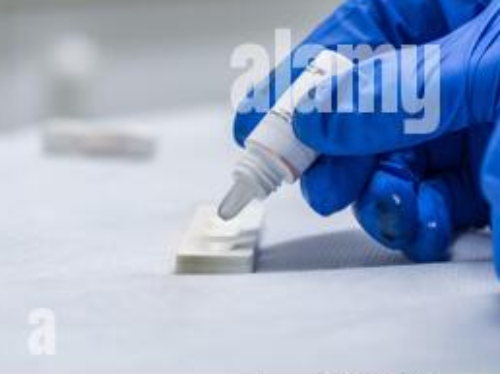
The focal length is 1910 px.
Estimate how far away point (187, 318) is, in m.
0.541
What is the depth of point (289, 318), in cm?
54.1
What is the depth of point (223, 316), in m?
0.542
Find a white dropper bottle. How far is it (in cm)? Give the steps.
Location: (278, 142)
Opposite edges: (231, 218), (334, 51)
Size in pixels = √((334 − 231)² + (218 − 51)²) = 196 px
Physical size ≈ 6.0 cm
Distance from the camera = focal length × physical size ÷ size in pixels = 1910 × 6.0 ÷ 196 = 58.5 cm
